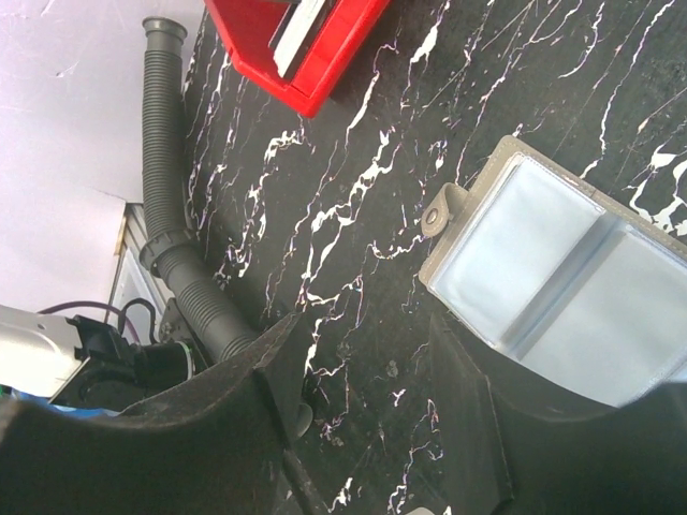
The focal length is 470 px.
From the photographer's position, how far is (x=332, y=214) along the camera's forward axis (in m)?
0.387

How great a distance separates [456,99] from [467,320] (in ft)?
0.469

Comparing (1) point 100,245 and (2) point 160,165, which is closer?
(2) point 160,165

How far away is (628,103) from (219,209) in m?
0.424

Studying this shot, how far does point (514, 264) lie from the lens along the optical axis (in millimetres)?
244

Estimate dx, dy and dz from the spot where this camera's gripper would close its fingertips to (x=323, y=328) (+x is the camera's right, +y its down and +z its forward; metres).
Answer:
(-0.024, 0.039, 0.243)

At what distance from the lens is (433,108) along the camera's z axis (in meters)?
0.312

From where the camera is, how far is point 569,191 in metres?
0.226

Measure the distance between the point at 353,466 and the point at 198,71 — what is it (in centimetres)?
50.0

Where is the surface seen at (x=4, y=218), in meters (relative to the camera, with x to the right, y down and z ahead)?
(-0.470, -0.054, 0.673)

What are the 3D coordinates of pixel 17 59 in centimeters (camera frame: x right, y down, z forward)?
(-38.7, -23.6, 57.7)

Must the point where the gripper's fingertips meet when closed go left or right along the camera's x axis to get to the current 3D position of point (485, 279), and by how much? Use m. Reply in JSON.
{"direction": "right", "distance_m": 0.072}

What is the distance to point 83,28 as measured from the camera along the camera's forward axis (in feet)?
1.935

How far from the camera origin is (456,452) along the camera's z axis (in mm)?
102

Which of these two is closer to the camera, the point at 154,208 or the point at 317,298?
the point at 317,298

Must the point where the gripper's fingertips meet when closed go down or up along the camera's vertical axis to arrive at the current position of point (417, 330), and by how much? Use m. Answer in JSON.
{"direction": "down", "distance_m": 0.030}

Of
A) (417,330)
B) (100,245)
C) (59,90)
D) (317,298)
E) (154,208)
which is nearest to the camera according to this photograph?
(417,330)

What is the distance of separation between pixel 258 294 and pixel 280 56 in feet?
0.733

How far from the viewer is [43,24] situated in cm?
56.9

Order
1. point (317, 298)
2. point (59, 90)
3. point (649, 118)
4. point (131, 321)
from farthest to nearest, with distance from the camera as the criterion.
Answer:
point (131, 321)
point (59, 90)
point (317, 298)
point (649, 118)

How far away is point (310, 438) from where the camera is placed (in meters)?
0.399

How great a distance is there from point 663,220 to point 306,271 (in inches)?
10.83

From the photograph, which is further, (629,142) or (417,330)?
(417,330)

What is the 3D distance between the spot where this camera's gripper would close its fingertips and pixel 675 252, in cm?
15.2

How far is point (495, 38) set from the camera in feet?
0.913

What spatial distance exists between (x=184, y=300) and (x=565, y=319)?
1.254 feet

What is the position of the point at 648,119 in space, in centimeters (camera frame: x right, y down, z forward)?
(14.7, -6.6, 21.3)
